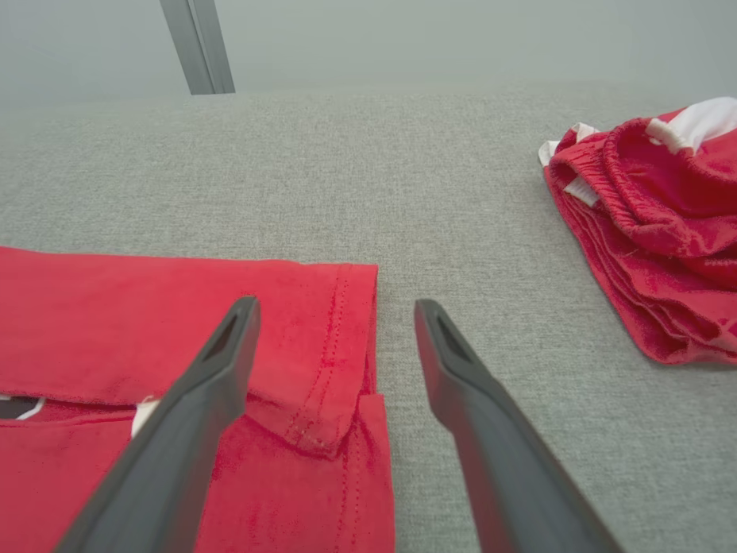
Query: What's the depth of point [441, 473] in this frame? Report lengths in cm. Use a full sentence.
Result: The depth of point [441, 473] is 14.7 centimeters.
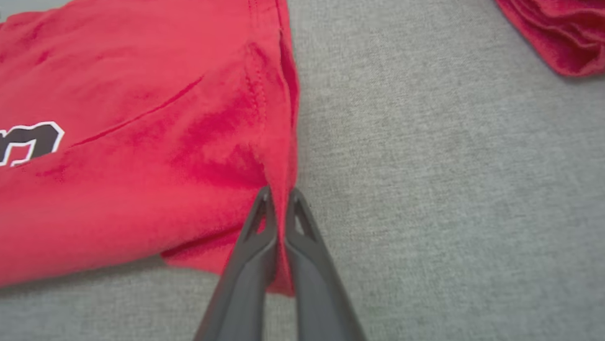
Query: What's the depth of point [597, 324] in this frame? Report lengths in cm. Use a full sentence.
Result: The depth of point [597, 324] is 10.6 centimeters.
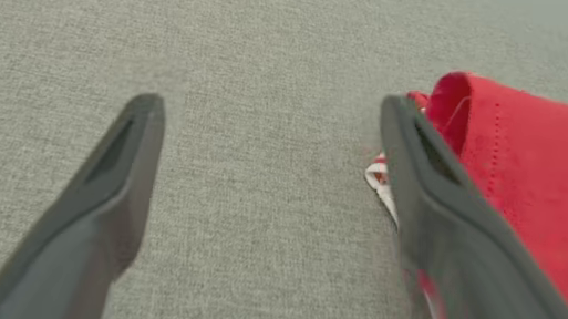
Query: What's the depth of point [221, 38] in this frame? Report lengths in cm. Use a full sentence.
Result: The depth of point [221, 38] is 27.4 centimeters.
